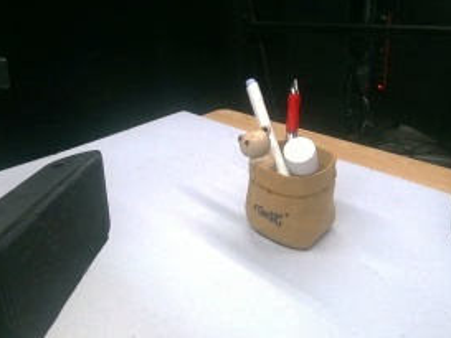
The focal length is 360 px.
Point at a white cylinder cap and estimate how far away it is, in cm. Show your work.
Location: (299, 149)
Edges: (297, 137), (303, 173)
Apparent size = sqrt((303 - 297)^2 + (173 - 137)^2) = 36 px
True size ≈ 2.9 cm
Distance from the camera = focal length * true size / apparent size = 360 * 2.9 / 36 = 29.0 cm
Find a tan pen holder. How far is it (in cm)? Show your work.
Location: (289, 206)
Edges: (246, 198), (332, 198)
Apparent size = 332 - 246 = 86 px
True size ≈ 7.8 cm
Distance from the camera = focal length * true size / apparent size = 360 * 7.8 / 86 = 32.7 cm
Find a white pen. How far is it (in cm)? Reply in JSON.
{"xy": [253, 86], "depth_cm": 36.3}
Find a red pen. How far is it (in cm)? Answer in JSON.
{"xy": [294, 94], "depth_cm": 35.2}
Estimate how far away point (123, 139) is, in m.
0.597
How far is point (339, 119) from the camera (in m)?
1.660
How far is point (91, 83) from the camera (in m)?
1.247
